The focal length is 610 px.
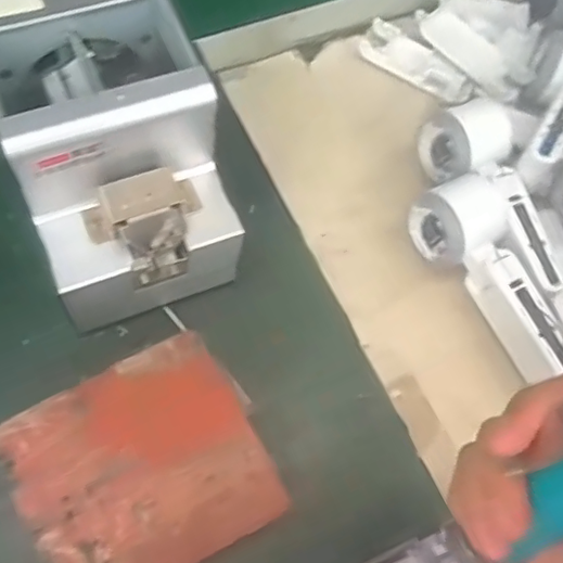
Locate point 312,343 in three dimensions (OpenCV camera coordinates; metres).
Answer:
(0.023, 0.046, 0.449)

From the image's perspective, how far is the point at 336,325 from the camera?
1.492 feet

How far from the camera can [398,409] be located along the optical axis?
1.435ft

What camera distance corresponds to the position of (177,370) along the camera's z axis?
0.386m

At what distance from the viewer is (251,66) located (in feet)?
1.793

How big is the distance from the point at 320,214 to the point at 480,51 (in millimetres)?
220

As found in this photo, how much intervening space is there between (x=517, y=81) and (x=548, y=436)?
426 mm

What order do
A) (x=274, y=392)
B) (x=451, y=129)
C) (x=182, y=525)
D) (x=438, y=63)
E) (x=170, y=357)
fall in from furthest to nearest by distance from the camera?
1. (x=438, y=63)
2. (x=451, y=129)
3. (x=274, y=392)
4. (x=170, y=357)
5. (x=182, y=525)

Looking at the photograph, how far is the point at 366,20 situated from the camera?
574 millimetres

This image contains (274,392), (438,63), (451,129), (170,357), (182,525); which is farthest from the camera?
(438,63)

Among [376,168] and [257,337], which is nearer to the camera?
[257,337]

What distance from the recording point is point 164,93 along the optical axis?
0.343m

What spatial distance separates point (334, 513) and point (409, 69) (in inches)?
15.09

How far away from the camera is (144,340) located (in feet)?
1.402

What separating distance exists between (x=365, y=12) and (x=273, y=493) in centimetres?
43.5

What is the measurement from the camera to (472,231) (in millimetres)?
471

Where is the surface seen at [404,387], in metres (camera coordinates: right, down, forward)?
(0.088, 0.077, 0.444)

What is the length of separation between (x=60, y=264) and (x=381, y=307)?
9.22 inches

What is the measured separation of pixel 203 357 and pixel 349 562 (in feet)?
0.549

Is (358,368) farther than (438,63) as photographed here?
No

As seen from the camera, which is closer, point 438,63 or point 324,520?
point 324,520

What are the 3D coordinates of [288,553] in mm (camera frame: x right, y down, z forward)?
(4, 180, 393)

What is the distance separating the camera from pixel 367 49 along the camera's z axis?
56.5 centimetres
